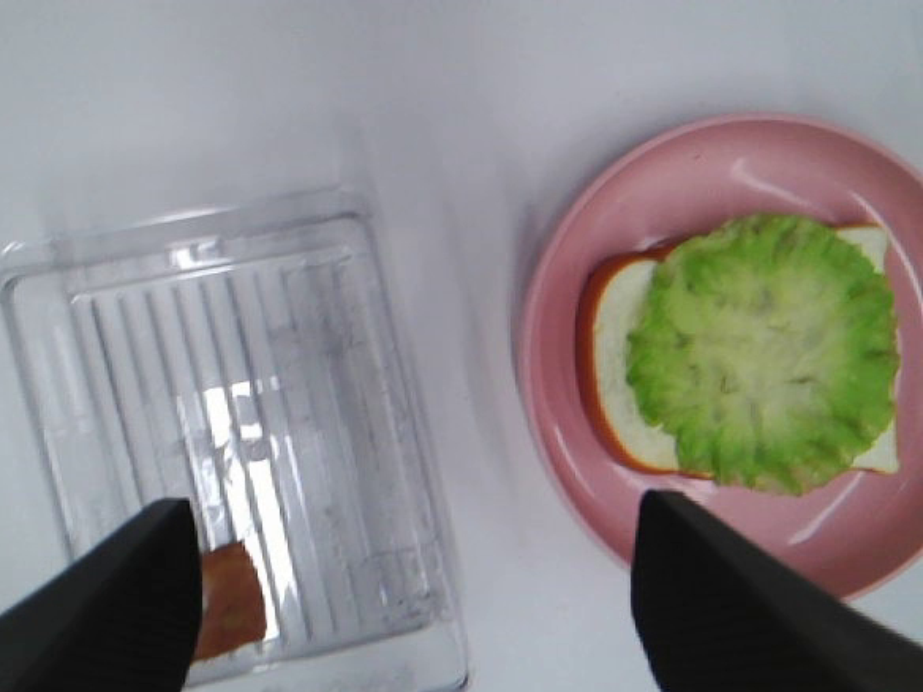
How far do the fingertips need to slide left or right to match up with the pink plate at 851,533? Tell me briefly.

Probably 195 mm to the right.

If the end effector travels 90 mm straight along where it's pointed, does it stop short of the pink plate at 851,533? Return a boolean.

true

